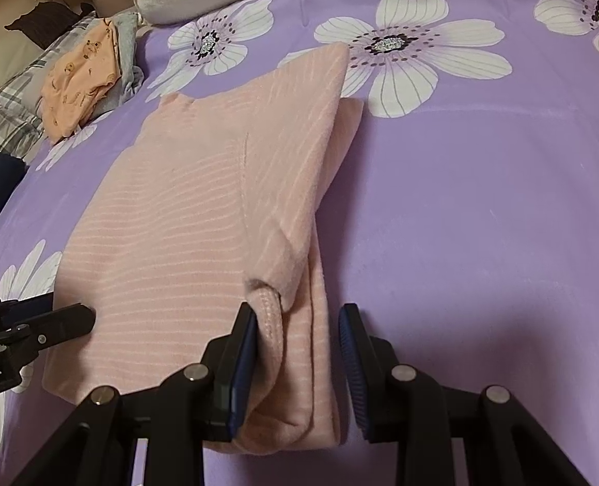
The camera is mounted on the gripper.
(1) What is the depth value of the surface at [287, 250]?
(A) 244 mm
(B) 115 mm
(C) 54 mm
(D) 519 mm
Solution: (B)
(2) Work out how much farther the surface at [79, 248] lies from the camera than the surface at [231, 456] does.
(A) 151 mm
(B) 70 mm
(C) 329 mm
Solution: (B)
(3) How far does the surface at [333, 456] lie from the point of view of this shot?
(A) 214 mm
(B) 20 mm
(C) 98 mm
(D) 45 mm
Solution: (C)
